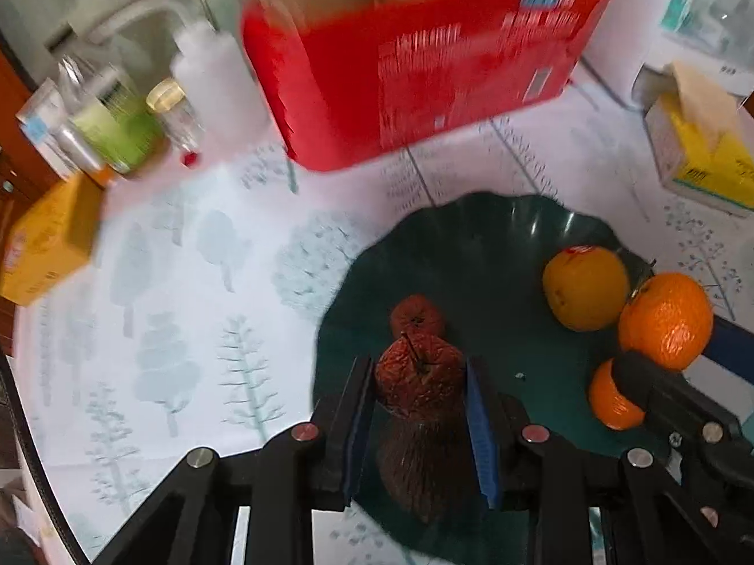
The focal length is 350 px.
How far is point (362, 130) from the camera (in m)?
0.232
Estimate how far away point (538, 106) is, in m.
0.304
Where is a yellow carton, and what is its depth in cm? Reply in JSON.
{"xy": [700, 170], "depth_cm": 22.6}
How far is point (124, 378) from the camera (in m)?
0.209
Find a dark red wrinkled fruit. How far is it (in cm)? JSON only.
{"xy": [420, 371], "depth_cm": 10.2}
